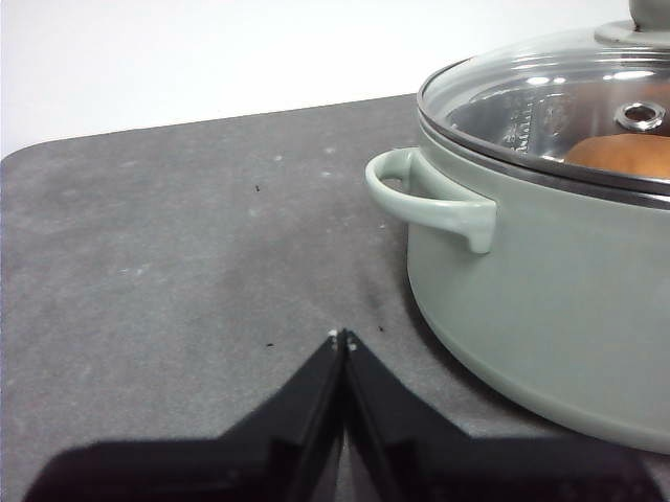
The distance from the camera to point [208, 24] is 0.670 m.
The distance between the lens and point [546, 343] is 0.200 m.
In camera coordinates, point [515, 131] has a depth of 0.326 m.
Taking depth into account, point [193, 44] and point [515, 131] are 0.528 m apart.
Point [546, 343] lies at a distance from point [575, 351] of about 0.011 m.
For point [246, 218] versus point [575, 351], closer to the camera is point [575, 351].
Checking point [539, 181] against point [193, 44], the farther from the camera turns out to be point [193, 44].
